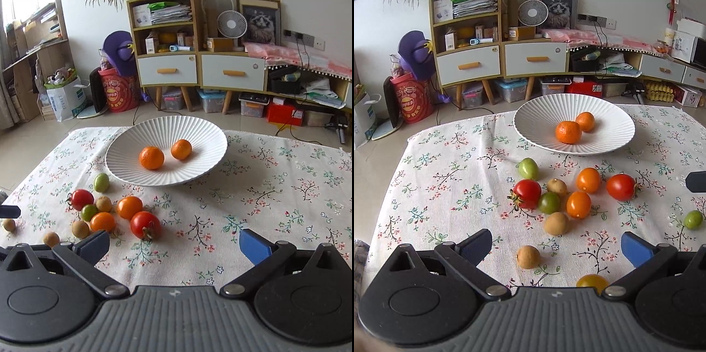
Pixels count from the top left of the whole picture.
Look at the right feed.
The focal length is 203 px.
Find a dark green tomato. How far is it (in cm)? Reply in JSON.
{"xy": [550, 202], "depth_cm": 23.7}
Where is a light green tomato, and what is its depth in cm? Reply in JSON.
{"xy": [529, 168], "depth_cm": 27.3}
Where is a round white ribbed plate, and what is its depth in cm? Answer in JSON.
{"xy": [535, 119], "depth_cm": 35.3}
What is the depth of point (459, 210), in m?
0.244
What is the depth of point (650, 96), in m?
1.356
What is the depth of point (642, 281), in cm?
6.4
